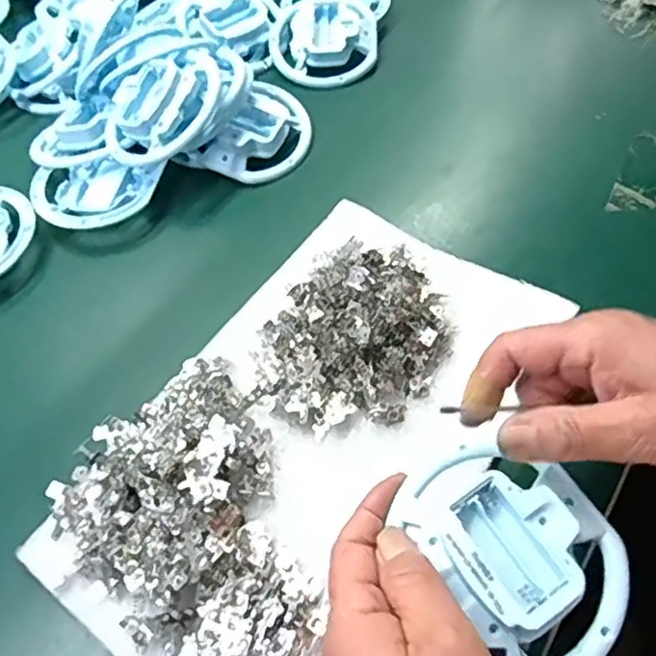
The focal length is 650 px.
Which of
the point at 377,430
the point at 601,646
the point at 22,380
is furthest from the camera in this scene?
the point at 22,380

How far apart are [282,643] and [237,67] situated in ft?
1.372

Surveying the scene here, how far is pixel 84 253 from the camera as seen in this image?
1.645ft

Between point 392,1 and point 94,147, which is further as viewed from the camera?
point 392,1

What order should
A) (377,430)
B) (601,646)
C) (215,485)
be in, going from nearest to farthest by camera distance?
(601,646) → (215,485) → (377,430)

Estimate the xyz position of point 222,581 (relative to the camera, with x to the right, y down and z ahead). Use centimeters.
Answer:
(-5.2, 12.5, 33.7)

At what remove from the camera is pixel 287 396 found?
1.292 feet

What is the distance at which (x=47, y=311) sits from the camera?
18.79 inches

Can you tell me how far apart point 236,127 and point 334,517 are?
32.2 centimetres

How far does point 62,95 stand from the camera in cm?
60.4

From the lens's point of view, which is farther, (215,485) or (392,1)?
(392,1)

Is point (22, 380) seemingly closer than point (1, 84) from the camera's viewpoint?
Yes

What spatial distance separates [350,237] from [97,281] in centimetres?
19.1

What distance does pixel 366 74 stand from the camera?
0.591 metres

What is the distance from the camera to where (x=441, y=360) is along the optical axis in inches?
15.68

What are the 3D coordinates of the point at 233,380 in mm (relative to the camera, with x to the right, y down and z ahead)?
(-58, 32, 409)

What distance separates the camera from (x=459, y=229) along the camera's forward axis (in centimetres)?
46.9

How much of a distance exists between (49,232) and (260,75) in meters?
0.240

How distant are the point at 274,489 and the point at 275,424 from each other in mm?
39

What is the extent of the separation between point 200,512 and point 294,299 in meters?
0.150

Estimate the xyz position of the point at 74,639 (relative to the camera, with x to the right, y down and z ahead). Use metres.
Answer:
(-0.127, 0.156, 0.346)

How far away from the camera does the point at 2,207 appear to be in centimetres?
51.3

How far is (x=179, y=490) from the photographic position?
13.56 inches
